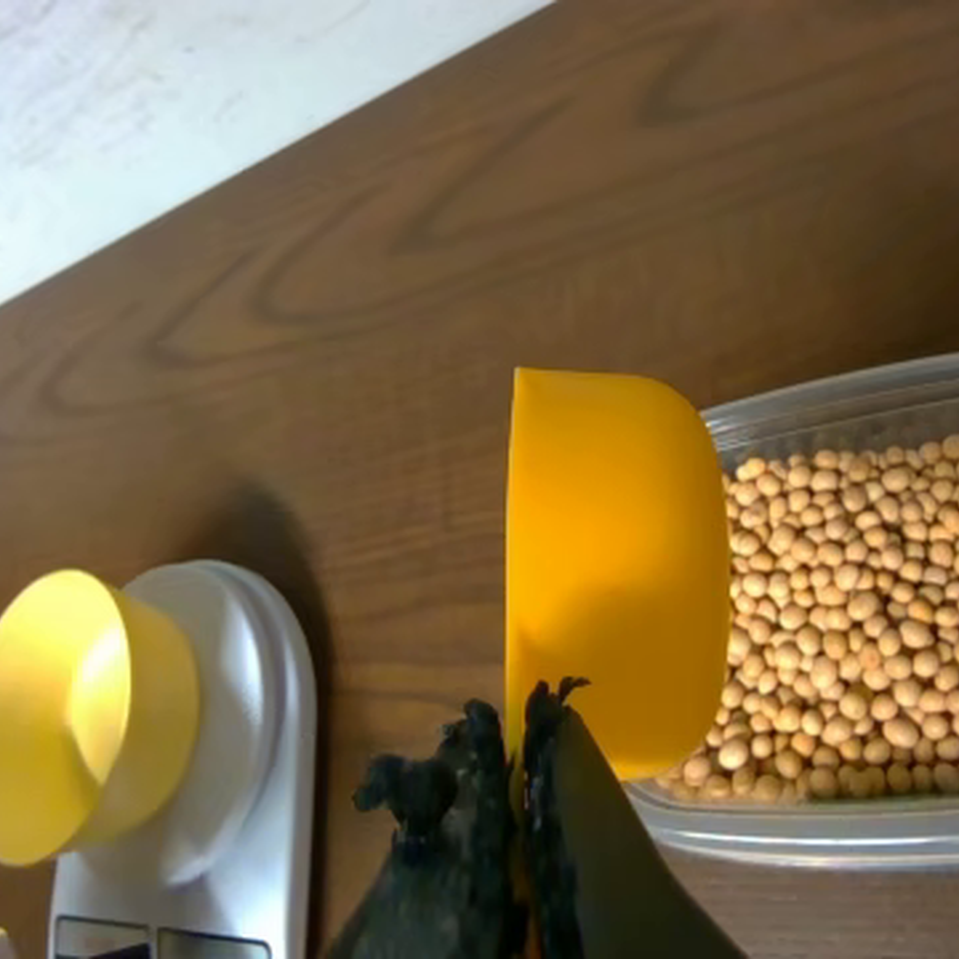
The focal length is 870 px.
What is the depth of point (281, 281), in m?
0.491
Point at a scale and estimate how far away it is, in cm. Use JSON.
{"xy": [187, 888], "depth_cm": 36.6}
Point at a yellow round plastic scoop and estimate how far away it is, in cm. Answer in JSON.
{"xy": [81, 693], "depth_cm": 40.8}
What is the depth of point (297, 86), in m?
0.484
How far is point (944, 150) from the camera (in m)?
0.312
